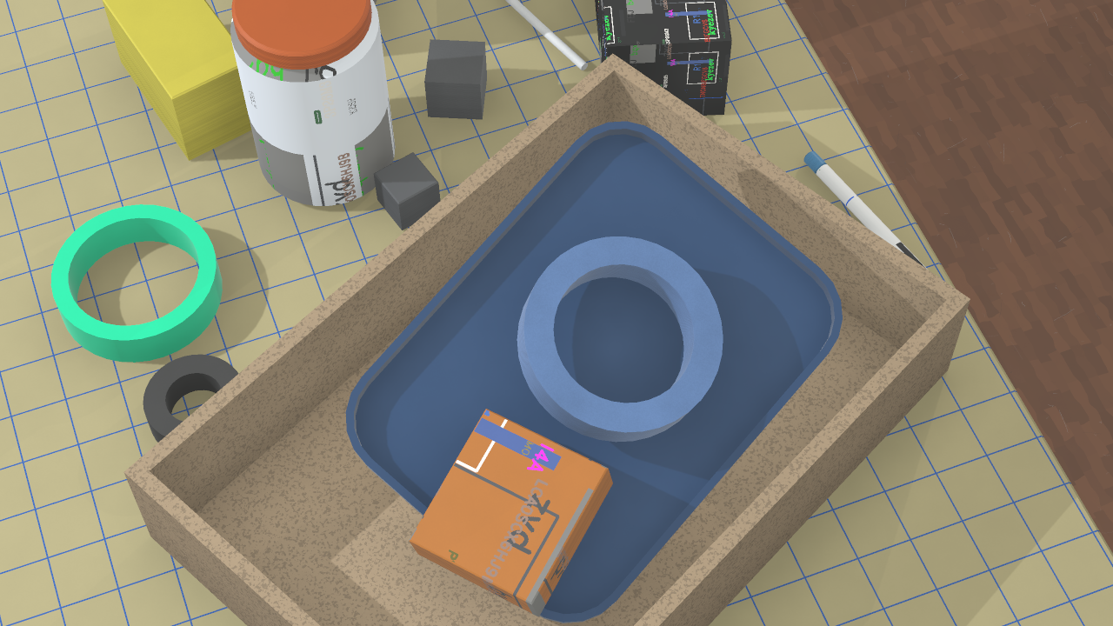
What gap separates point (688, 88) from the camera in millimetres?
1182

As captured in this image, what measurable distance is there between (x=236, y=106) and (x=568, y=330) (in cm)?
27.8

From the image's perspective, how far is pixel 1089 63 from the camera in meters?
2.023

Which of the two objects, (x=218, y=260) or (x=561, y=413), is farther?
(x=218, y=260)

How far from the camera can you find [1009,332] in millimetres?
1842

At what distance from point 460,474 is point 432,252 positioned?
15.1 cm

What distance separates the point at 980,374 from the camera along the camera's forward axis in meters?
1.102

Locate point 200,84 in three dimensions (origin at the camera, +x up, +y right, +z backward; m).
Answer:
(0.137, -0.213, -1.144)

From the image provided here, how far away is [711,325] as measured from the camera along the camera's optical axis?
3.350 ft

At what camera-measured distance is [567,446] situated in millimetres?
1033

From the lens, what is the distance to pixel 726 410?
1.038 meters

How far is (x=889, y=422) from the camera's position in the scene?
3.494ft

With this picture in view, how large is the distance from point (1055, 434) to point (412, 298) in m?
0.880

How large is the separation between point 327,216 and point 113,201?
0.133 meters

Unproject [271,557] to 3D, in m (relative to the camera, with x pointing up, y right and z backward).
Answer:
(-0.133, -0.155, -1.039)

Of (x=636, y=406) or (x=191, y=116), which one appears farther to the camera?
(x=191, y=116)

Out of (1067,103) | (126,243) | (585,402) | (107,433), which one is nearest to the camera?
(585,402)
